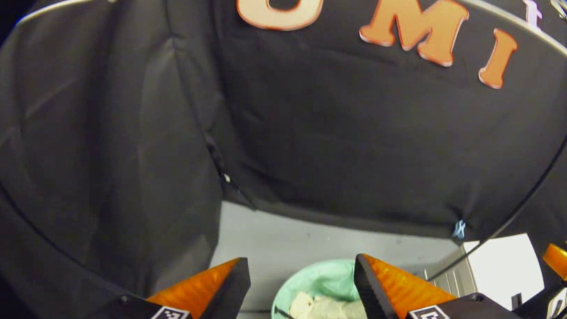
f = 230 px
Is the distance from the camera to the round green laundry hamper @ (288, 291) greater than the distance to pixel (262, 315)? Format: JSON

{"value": false}

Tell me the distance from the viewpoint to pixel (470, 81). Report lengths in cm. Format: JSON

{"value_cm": 53}

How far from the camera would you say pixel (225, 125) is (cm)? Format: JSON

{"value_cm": 91}

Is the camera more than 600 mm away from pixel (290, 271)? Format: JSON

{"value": true}

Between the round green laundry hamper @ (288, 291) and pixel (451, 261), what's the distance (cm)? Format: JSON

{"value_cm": 55}

